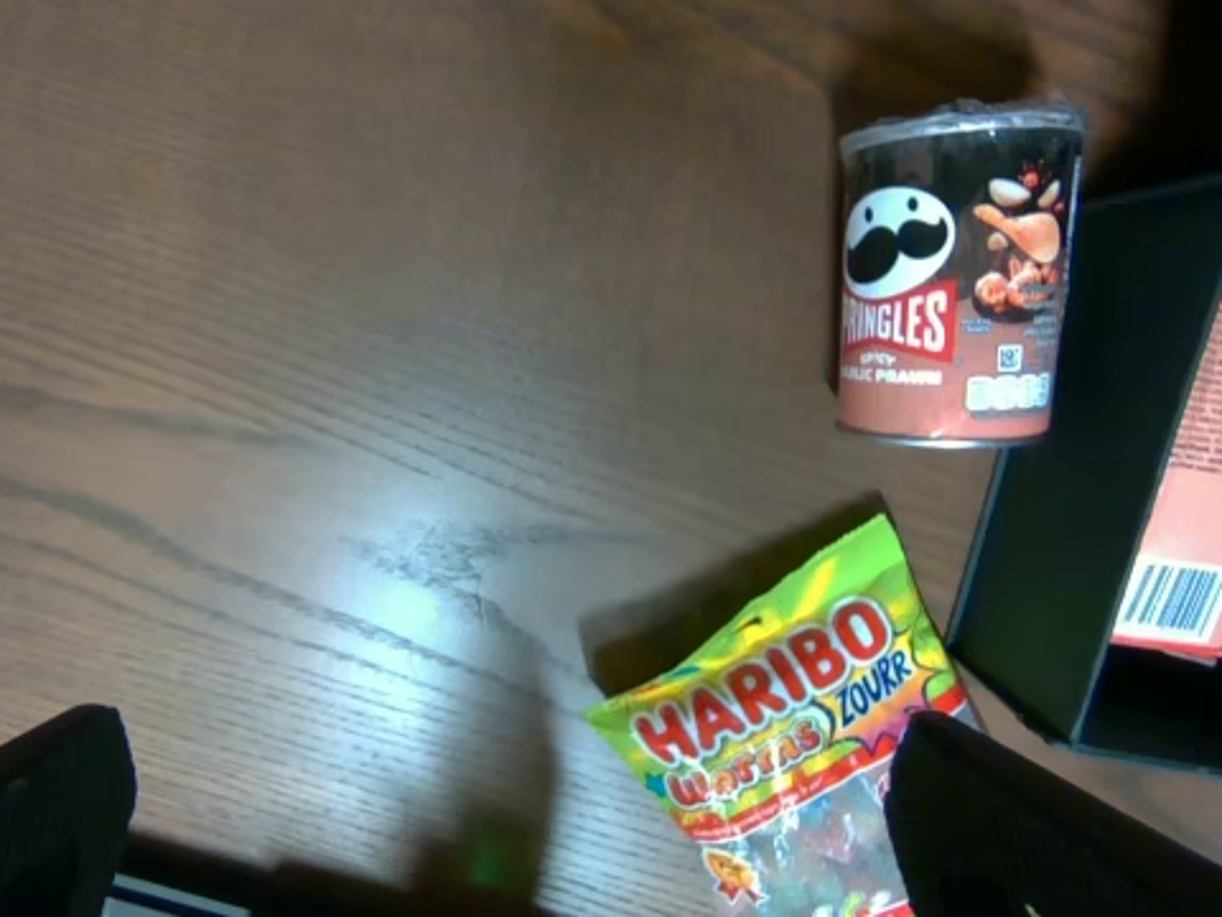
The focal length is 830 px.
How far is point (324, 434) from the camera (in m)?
0.34
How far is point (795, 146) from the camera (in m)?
0.31
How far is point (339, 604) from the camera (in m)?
0.35
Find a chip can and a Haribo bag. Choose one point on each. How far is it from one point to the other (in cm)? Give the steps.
Chip can: at (958, 177), depth: about 24.6 cm
Haribo bag: at (759, 734), depth: about 32.5 cm
Difference in the image plane: about 19.6 cm
Depth difference = 32.5 - 24.6 = 7.9 cm
Total distance = sqrt(difference in the image plane^2 + depth difference^2) = sqrt(19.6^2 + 7.9^2) = 21.1 cm
